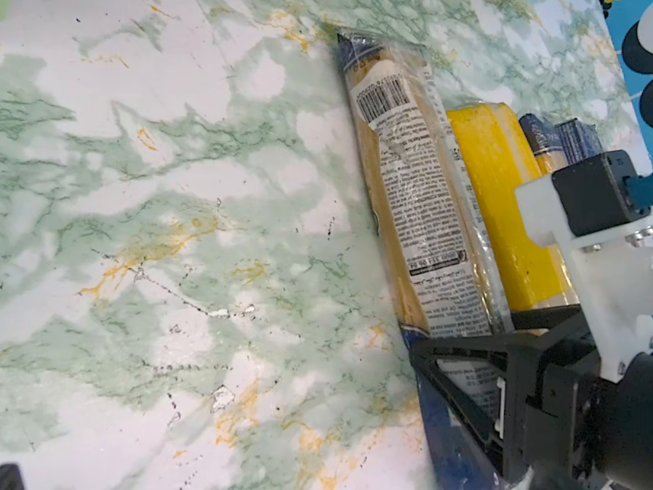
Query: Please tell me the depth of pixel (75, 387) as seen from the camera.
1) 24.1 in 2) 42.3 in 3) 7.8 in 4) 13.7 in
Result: 3)
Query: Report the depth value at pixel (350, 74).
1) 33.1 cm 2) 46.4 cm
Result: 1)
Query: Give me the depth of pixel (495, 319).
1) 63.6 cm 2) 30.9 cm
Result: 2)
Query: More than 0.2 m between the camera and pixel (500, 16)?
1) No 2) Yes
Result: 2)
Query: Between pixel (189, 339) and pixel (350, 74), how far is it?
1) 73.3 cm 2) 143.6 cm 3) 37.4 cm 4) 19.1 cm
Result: 4)
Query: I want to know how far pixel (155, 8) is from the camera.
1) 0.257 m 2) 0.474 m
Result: 1)
